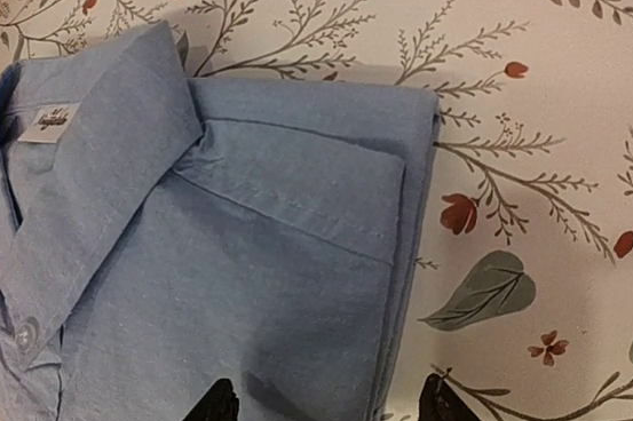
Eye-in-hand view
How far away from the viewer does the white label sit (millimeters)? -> 132 mm
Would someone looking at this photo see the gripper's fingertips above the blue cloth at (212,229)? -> No
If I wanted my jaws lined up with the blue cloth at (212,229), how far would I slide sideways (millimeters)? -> Left 32 mm
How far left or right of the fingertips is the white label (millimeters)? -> Left 113 mm
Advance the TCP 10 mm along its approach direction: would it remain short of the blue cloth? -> Yes
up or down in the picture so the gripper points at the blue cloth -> Up
